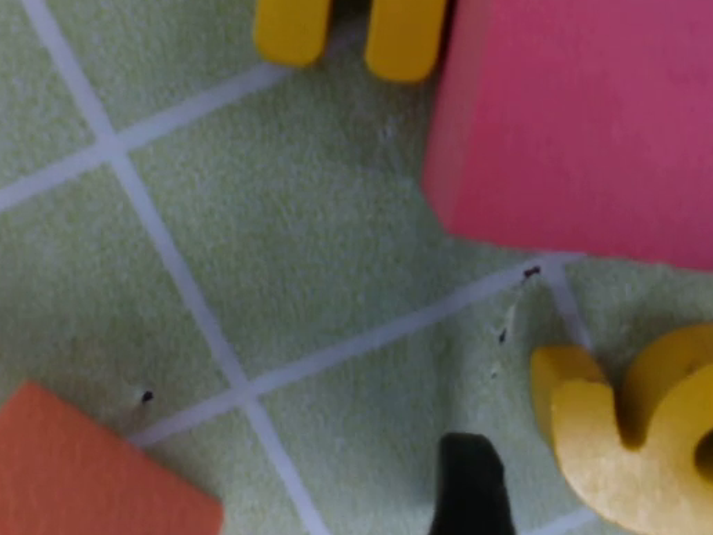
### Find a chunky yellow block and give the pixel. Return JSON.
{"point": [409, 15]}

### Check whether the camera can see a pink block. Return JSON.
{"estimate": true}

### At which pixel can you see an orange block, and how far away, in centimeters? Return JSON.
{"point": [42, 505], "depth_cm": 9.8}

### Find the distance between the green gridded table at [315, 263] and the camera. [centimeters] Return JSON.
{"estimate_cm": 12.2}

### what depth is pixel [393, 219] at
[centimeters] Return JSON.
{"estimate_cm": 12.1}

